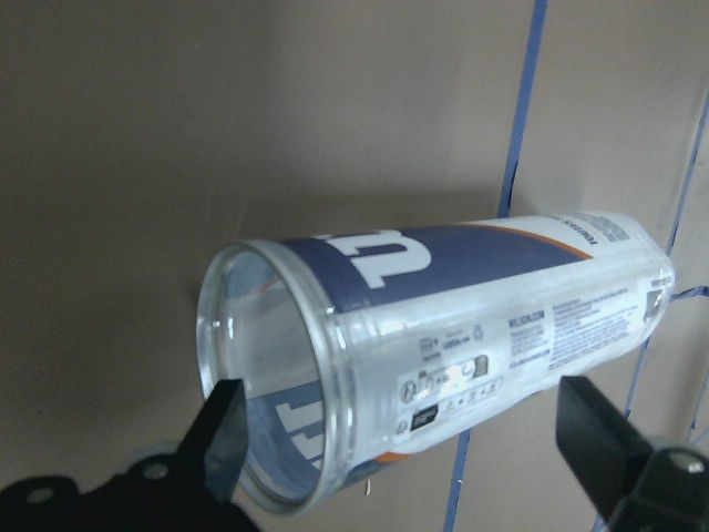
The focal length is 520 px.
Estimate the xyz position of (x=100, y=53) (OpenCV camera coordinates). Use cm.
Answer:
(-6.9, -5.5, 13.4)

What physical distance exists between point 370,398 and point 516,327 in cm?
6.0

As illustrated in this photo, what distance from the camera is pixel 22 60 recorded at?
0.124 metres

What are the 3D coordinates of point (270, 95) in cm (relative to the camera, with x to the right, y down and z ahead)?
(-3.0, -5.4, 16.7)

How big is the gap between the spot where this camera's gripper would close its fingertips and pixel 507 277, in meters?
0.050

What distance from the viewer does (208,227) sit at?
167 millimetres

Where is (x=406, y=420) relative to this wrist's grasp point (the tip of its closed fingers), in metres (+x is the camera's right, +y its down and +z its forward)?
(-0.001, 0.002, -0.025)

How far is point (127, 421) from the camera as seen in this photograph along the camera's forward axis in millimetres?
167

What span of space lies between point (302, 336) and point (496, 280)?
63 millimetres

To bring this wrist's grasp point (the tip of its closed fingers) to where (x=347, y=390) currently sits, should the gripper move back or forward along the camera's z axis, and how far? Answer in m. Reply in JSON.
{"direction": "back", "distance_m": 0.038}

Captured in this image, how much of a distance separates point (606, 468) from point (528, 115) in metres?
0.186

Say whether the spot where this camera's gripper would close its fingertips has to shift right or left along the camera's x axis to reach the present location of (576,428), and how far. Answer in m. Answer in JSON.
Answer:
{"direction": "right", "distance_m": 0.042}

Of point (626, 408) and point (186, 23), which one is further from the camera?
point (626, 408)

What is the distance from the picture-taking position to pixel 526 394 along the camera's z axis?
181mm

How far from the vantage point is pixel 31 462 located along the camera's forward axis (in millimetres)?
151

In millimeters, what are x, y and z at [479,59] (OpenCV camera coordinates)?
(50, -88, 223)

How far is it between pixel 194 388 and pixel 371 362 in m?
0.083

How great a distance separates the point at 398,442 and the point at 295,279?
51 mm

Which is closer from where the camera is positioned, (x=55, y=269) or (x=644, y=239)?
(x=55, y=269)

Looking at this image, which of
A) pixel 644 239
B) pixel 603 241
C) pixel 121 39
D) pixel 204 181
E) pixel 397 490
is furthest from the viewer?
pixel 397 490

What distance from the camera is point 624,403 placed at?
0.457m

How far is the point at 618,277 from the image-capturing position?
0.681ft

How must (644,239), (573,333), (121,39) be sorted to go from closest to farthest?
(121,39) < (573,333) < (644,239)

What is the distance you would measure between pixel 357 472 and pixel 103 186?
4.08 inches

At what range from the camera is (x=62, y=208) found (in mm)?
139

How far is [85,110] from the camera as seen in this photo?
0.446 feet

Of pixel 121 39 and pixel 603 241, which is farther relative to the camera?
pixel 603 241
